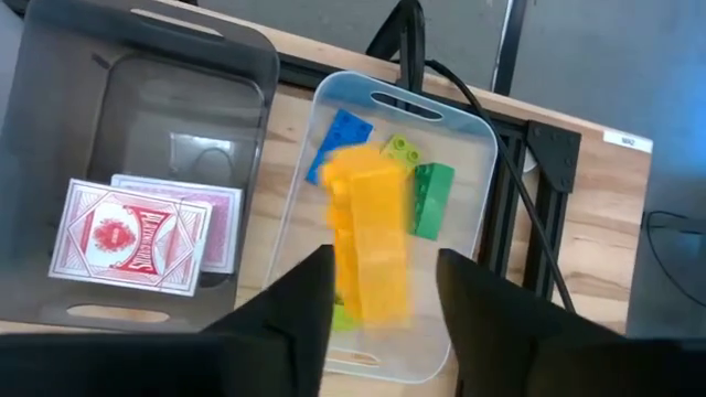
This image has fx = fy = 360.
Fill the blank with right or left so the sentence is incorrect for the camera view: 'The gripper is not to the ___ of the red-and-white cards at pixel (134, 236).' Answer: right
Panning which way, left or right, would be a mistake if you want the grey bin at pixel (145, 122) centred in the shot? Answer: right
